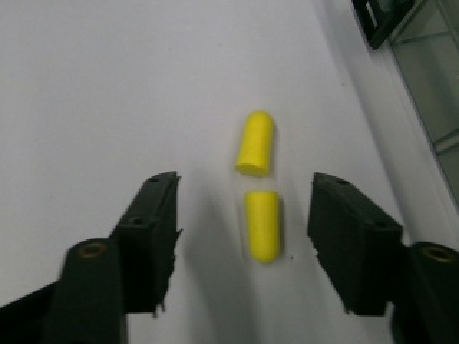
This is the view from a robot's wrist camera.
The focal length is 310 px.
> I'm about to grab the unmarked yellow earplug at column 263, row 227. How wide is it, in centimeters? Answer in JSON.
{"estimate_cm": 1.1}
> Give me the longest visible dimension of the unmarked yellow earplug at column 263, row 227. Report lengths in centimeters. Answer in JSON.
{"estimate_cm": 2.5}
